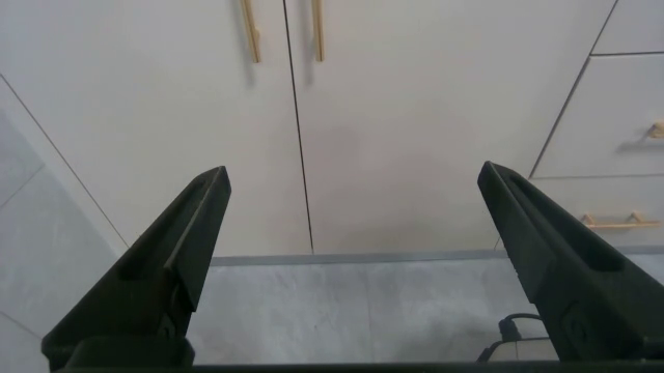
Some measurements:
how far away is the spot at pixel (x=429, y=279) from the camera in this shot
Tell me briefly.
About 77.8 centimetres.
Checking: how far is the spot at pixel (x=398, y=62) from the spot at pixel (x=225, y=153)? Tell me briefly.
Approximately 29.4 centimetres.
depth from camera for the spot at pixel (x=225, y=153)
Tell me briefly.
Roughly 53.2 centimetres.
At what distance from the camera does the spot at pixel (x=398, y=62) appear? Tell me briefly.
43.9 centimetres from the camera.
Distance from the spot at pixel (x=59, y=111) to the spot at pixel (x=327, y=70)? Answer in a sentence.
It's about 38.9 centimetres.
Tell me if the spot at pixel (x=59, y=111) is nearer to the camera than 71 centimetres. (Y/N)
Y
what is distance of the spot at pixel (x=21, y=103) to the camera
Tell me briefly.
46.5 centimetres.
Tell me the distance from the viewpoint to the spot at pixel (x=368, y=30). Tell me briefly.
Looks like 41.0 centimetres.
